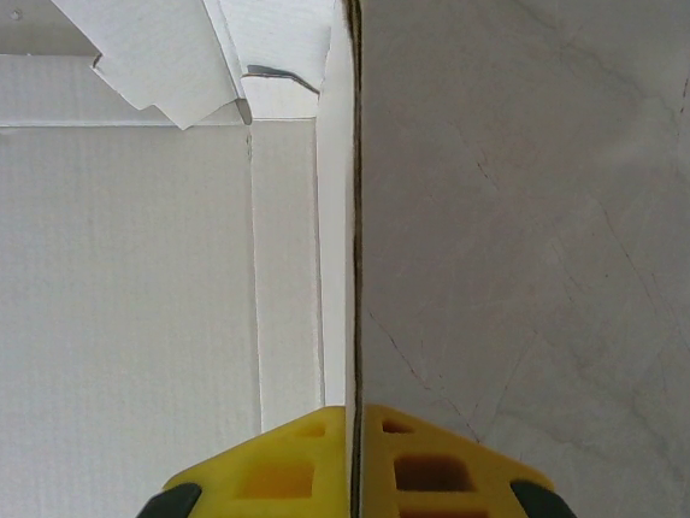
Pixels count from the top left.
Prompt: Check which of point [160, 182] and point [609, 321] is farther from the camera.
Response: point [609, 321]

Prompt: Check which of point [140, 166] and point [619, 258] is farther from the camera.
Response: point [619, 258]

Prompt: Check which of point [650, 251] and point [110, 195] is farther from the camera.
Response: point [650, 251]

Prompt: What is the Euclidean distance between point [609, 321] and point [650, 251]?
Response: 1.6 inches

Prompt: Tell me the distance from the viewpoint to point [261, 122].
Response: 7.9 inches

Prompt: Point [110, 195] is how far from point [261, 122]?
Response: 2.7 inches

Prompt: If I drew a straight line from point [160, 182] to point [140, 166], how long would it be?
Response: 0.4 inches

